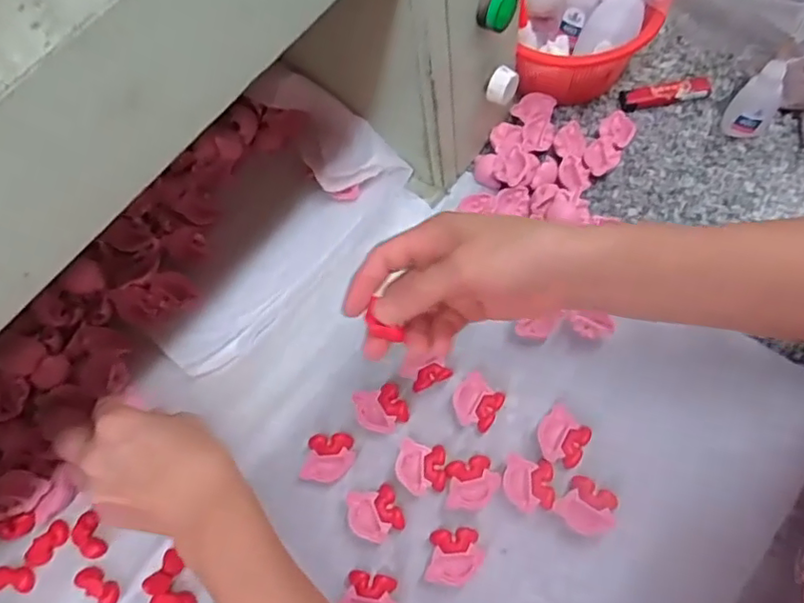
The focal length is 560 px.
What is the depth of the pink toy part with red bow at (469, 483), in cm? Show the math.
Endpoints: (474, 456), (473, 511)
True span ≈ 3.8 cm
Span in the image = √((474 − 473)² + (511 − 456)²) = 55 px
Depth = focal length × true span ÷ span in the image = 560 × 3.8 ÷ 55 = 38.7 cm
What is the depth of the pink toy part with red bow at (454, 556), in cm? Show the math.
Endpoints: (429, 559), (483, 559)
True span ≈ 3.5 cm
Span in the image = 483 − 429 = 54 px
Depth = focal length × true span ÷ span in the image = 560 × 3.5 ÷ 54 = 36.3 cm
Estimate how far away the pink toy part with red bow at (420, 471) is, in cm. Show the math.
Endpoints: (414, 441), (414, 496)
True span ≈ 3.8 cm
Span in the image = 496 − 441 = 55 px
Depth = focal length × true span ÷ span in the image = 560 × 3.8 ÷ 55 = 38.7 cm
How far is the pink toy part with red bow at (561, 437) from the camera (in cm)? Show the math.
Endpoints: (567, 410), (543, 459)
True span ≈ 3.8 cm
Span in the image = √((567 − 543)² + (459 − 410)²) = 55 px
Depth = focal length × true span ÷ span in the image = 560 × 3.8 ÷ 55 = 38.7 cm
